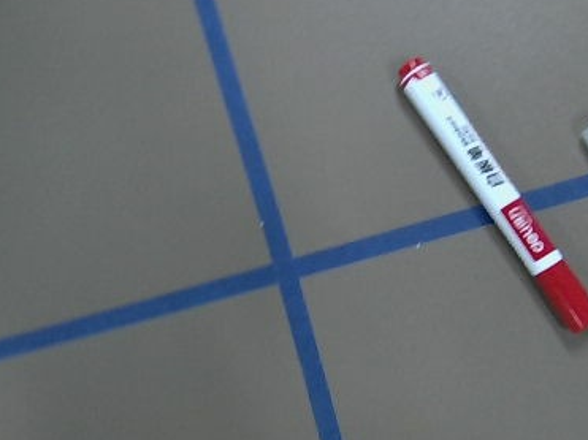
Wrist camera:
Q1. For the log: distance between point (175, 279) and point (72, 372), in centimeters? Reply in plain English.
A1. The actual distance between point (175, 279) and point (72, 372) is close to 6.7 cm.

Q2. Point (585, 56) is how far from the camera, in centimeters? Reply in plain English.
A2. The distance between the camera and point (585, 56) comes out to 34.1 cm.

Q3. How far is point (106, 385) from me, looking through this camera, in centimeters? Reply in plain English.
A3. In camera coordinates, point (106, 385) has a depth of 34.8 cm.

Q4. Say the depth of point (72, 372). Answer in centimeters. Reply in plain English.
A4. The distance between the camera and point (72, 372) comes out to 35.1 cm.

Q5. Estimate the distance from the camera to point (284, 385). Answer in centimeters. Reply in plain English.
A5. In camera coordinates, point (284, 385) has a depth of 33.6 cm.

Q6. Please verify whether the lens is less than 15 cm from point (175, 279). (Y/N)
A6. N

